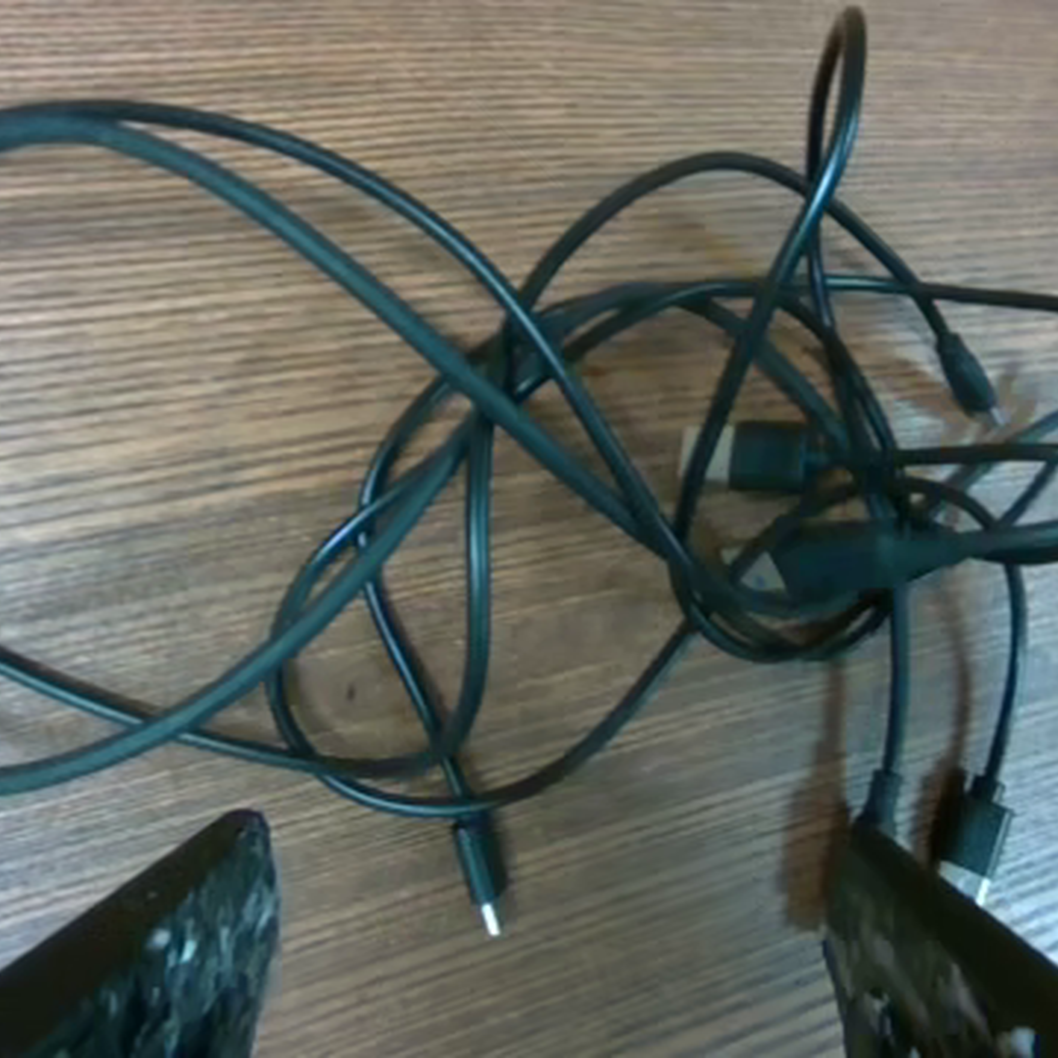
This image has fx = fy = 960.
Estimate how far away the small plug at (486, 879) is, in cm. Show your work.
Physical size: about 2.4 cm
Edges: (470, 819), (500, 930)
Size in the image = sqrt((500 - 470)^2 + (930 - 819)^2) = 115 px
Depth = focal length * physical size / size in the image = 960 * 2.4 / 115 = 20.0 cm
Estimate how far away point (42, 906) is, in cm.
16.4
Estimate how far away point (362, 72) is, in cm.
19.3
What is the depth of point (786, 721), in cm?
21.5
